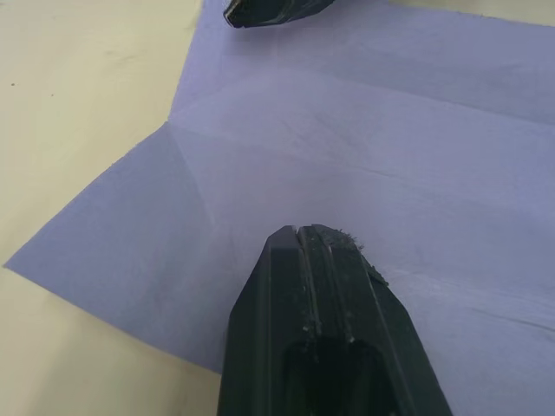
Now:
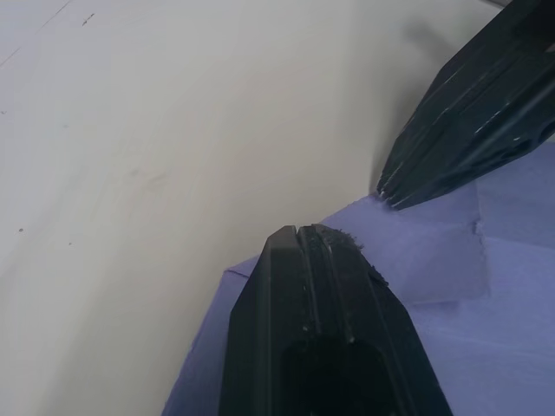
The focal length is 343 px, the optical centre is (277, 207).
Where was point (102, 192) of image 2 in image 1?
[76, 77]
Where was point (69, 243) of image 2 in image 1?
[44, 111]
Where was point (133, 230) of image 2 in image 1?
[98, 104]
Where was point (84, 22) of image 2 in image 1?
out of view
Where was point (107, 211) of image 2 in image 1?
[79, 90]
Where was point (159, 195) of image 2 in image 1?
[123, 81]
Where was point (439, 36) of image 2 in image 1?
out of view
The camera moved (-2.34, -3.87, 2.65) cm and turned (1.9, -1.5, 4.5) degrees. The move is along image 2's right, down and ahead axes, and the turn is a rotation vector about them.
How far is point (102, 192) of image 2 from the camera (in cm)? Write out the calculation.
Same point in image 1: (76, 77)
Lens distortion: small
Corrected for the turn = (76, 77) rotated by (-1.9, 1.5, -4.5) degrees = (81, 107)
Parallax in y = 107 - 192 = -85 px
Pixels from centre = 107 - 207 = -100 px
Depth = (focal length * move down - pixels from centre * move ahead) / parallax = (343 * (-3.87) - (-100) * 2.65) / (-85) = (-1327.41 - (-265)) / (-85) = -1062.41 / (-85) = 12.5 cm
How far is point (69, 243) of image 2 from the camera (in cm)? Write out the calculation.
Same point in image 1: (44, 111)
Lens distortion: small
Corrected for the turn = (44, 111) rotated by (-1.9, 1.5, -4.5) degrees = (52, 142)
Parallax in y = 142 - 243 = -101 px
Pixels from centre = 142 - 207 = -65 px
Depth = (focal length * move down - pixels from centre * move ahead) / parallax = (343 * (-3.87) - (-65) * 2.65) / (-101) = (-1327.41 - (-172.25)) / (-101) = -1155.16 / (-101) = 11.4 cm
